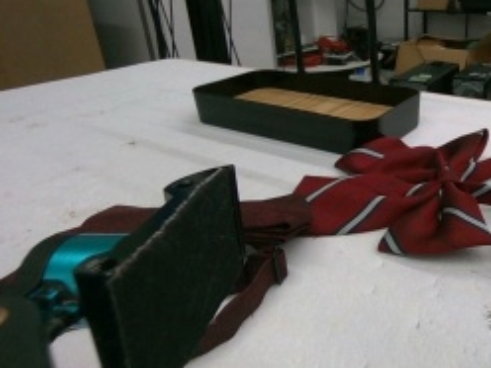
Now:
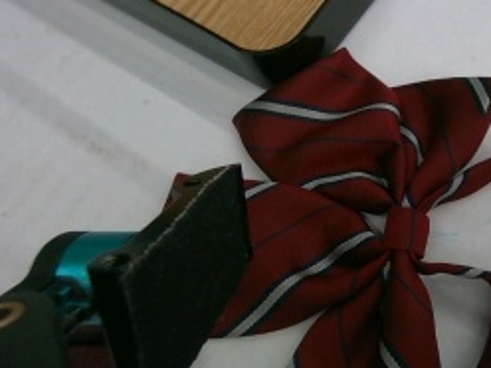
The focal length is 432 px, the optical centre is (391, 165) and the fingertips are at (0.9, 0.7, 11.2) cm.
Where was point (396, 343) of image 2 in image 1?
[456, 204]
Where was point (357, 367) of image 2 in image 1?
[432, 224]
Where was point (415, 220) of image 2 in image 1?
[453, 172]
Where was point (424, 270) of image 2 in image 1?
[463, 189]
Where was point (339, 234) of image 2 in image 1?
[407, 188]
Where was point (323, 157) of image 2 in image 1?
[393, 164]
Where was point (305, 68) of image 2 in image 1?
[377, 138]
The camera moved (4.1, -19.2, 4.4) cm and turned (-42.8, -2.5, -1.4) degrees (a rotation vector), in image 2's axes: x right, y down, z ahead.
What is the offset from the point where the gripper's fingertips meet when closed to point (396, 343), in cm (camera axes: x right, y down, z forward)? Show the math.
Same point in image 1: (456, 204)
Lens distortion: small
Without the rotation = (456, 204) rotated by (42.8, 2.5, 1.4) degrees = (499, -167)
Disparity in y = -167 − 343 = -510 px
Pixels from centre = -167 − 165 = -332 px
Depth = (focal length × move down − pixels from centre × move ahead) ÷ disparity = (432 × (-19.2) − (-332) × 4.4) ÷ (-510) = (-8294.4 − (-1460.8)) ÷ (-510) = -6833.6 ÷ (-510) = 13.4 cm
Right of the camera = (x − centre x) × depth ÷ focal length = (396 − 391) × 13.4 ÷ 432 = 0.2 cm
Down from the camera = (y − centre y) × depth ÷ focal length = (343 − 165) × 13.4 ÷ 432 = 5.5 cm
Offset = (right, down, depth) − fingertips = (0.2, 5.5, 13.4) − (0.9, 0.7, 11.2) = (-0.7, 4.8, 2.2) cm
Would closing now pinch that exact spot? no
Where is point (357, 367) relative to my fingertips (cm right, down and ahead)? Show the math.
Same point in image 1: (432, 224)
Lens distortion: small
Without the rotation = (432, 224) rotated by (42.8, 2.5, 1.4) degrees = (466, -137)
Disparity in y = -137 − 367 = -504 px
Pixels from centre = -137 − 165 = -302 px
Depth = (focal length × move down − pixels from centre × move ahead) ÷ disparity = (432 × (-19.2) − (-302) × 4.4) ÷ (-504) = (-8294.4 − (-1328.8)) ÷ (-504) = -6965.6 ÷ (-504) = 13.8 cm
Right of the camera = (x − centre x) × depth ÷ focal length = (357 − 391) × 13.8 ÷ 432 = -1.1 cm
Down from the camera = (y − centre y) × depth ÷ focal length = (367 − 165) × 13.8 ÷ 432 = 6.5 cm
Offset = (right, down, depth) − fingertips = (-1.1, 6.5, 13.8) − (0.9, 0.7, 11.2) = (-2.0, 5.8, 2.6) cm
Would closing now pinch that exact spot? no
